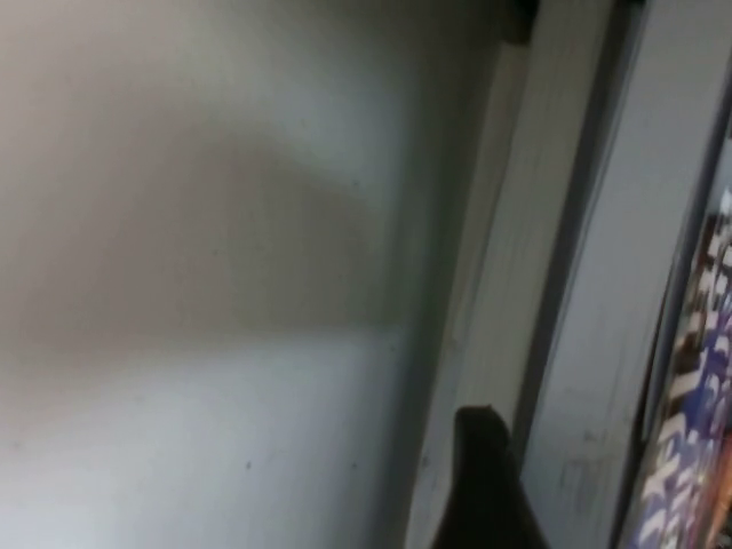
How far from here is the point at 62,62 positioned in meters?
0.089

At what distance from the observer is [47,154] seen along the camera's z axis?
0.091 metres

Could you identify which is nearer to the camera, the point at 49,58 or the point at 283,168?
the point at 49,58

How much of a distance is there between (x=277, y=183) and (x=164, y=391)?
4.0 centimetres

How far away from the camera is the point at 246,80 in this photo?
11.3 centimetres

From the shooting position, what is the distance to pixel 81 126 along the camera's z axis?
0.307 ft

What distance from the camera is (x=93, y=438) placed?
4.05 inches

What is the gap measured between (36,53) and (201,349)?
0.051 m

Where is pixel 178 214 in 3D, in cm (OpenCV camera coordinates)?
(-2.8, -1.1, 10.7)

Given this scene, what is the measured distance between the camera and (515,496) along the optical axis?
0.083 m

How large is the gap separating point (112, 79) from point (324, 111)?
4.3 centimetres

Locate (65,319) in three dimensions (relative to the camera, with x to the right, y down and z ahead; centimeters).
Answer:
(-4.1, 0.5, 9.6)

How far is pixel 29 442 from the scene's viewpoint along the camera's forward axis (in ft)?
0.313

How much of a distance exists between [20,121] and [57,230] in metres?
0.014

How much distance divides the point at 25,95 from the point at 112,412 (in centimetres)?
4.7

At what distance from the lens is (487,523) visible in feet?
0.253

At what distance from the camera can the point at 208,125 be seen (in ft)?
0.357

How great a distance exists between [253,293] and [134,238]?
26 mm

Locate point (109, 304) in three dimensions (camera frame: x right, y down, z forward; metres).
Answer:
(-0.037, 0.003, 0.101)

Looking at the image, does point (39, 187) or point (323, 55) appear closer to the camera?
point (39, 187)
